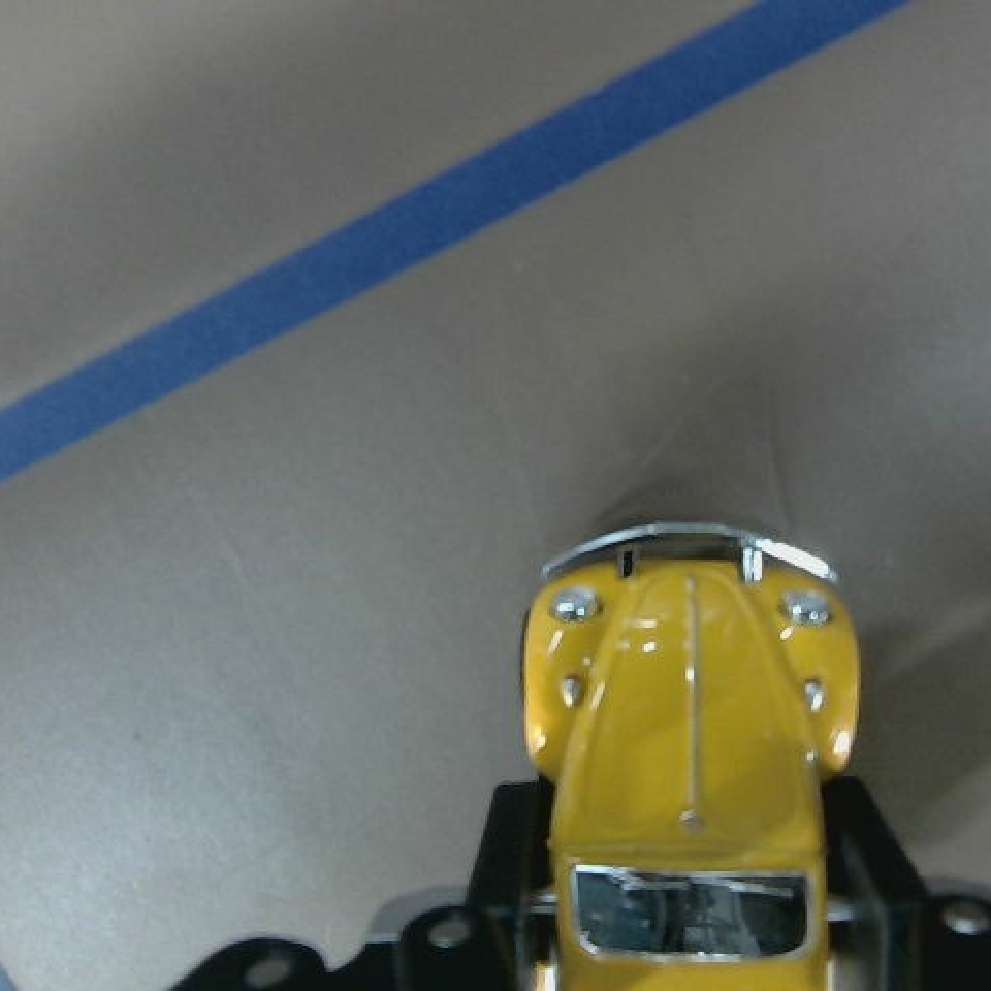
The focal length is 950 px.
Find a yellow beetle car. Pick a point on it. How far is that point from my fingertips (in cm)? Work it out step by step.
Where the fingertips would meet: pixel (676, 841), depth ≈ 16.0 cm
Yellow beetle car: pixel (690, 649), depth ≈ 13.8 cm
Ahead = object depth − fingertip depth = 13.8 − 16.0 = -2.2 cm
Right of the fingertips ≈ 0.0 cm
Down from the fingertips ≈ -3.6 cm
Distance = √(ahead² + right² + down²) = √((-2.2)² + 0.0² + (-3.6)²) = 4.2 cm
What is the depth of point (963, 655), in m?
0.16
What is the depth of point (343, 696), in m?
0.17
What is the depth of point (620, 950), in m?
0.12
